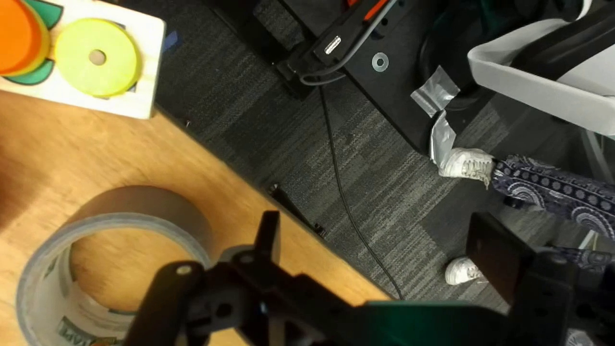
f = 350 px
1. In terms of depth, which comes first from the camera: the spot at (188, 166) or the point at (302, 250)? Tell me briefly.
Should be the spot at (188, 166).
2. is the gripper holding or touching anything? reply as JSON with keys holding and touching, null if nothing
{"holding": null, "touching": null}
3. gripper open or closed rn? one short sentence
The gripper is open.
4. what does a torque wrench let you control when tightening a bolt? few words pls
how much torque is applied
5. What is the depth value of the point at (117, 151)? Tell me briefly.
It's about 203 millimetres away.
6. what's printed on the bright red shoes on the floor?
the shoes are white, not red
